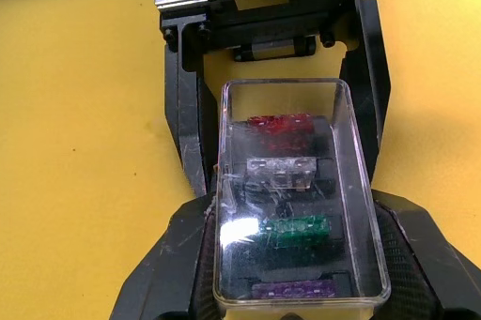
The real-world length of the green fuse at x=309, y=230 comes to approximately 0.017 meters.
